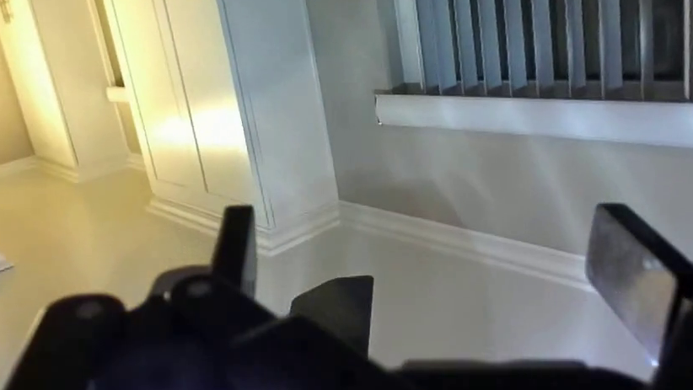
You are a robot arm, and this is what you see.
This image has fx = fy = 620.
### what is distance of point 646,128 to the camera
~1399 mm

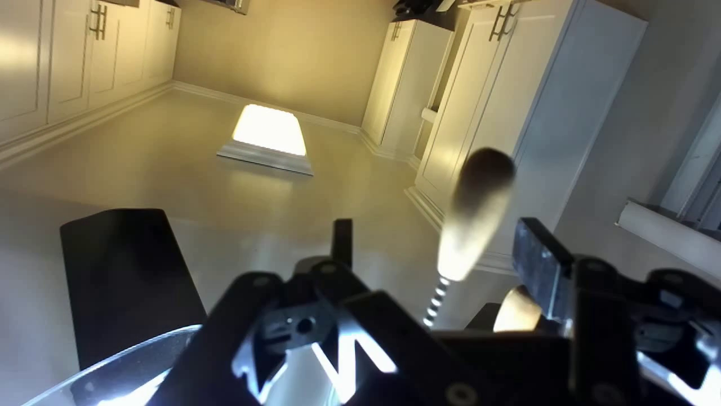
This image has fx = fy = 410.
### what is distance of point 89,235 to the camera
~621 mm

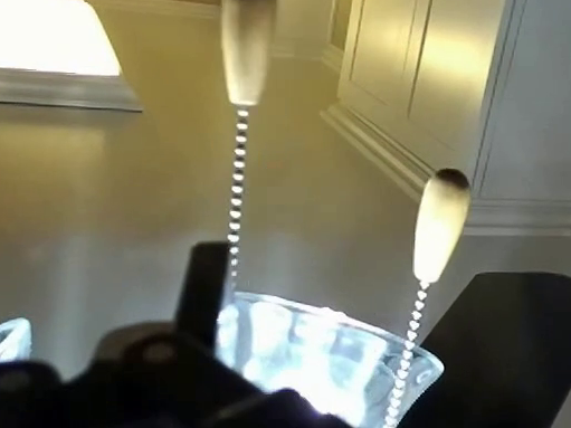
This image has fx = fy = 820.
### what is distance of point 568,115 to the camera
~1912 mm

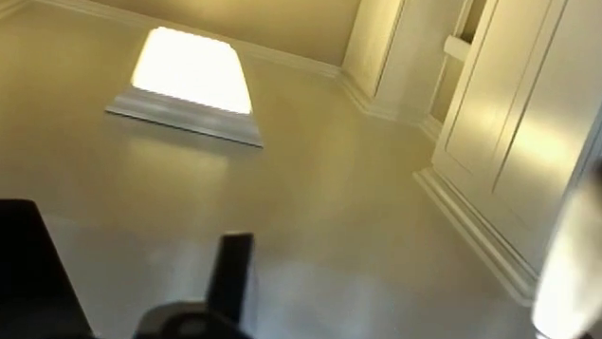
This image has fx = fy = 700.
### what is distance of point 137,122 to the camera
~2250 mm

